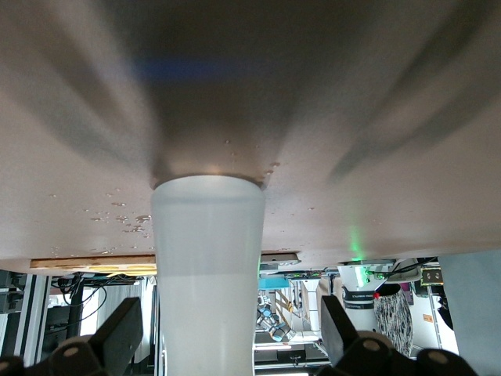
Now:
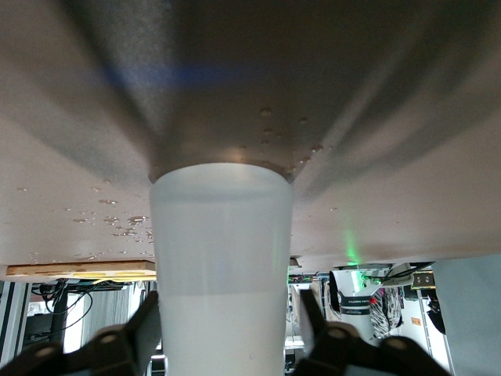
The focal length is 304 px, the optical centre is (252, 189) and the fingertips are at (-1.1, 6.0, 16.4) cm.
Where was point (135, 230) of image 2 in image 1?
[142, 227]
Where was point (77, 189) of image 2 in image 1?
[94, 194]
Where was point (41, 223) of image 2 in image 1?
[64, 221]
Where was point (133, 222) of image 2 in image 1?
[141, 220]
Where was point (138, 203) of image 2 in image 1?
[144, 205]
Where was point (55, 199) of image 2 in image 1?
[77, 202]
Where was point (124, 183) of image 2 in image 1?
[131, 189]
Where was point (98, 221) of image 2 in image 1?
[111, 219]
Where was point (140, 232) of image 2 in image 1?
[147, 228]
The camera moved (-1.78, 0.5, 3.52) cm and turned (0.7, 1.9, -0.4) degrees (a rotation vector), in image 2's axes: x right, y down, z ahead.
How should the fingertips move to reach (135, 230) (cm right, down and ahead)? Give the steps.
In image 1: (142, 227)
Lens distortion: small
Corrected for the turn = (142, 227) rotated by (-0.7, -1.9, 0.4) degrees = (130, 230)
Disparity in x = 130 − 135 = -5 px, too small to triangulate
Estimated depth ≈ 26.4 cm
Right of the camera = (x − centre x) × depth / focal length = (135 − 252) × 26.4 / 304 = -10.2 cm
Down from the camera = (y − centre y) × depth / focal length = (230 − 189) × 26.4 / 304 = 3.6 cm
From the fingertips = (right, down, depth) − fingertips = (-10.2, 3.6, 26.4) − (-1.1, 6.0, 16.4) = (-9.1, -2.4, 10.0) cm
Between the fingers? no
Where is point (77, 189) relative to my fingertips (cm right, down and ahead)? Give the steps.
In image 1: (94, 194)
Lens distortion: small
Corrected for the turn = (94, 194) rotated by (-0.7, -1.9, 0.4) degrees = (81, 197)
Disparity in y = 197 − 189 = 8 px, too small to triangulate
Estimated depth ≈ 15.0 cm
Right of the camera = (x − centre x) × depth / focal length = (77 − 252) × 15.0 / 304 = -8.6 cm
Down from the camera = (y − centre y) × depth / focal length = (189 − 189) × 15.0 / 304 = 0.0 cm
From the fingertips = (right, down, depth) − fingertips = (-8.6, 0.0, 15.0) − (-1.1, 6.0, 16.4) = (-7.5, -6.0, -1.4) cm
Between the fingers? no
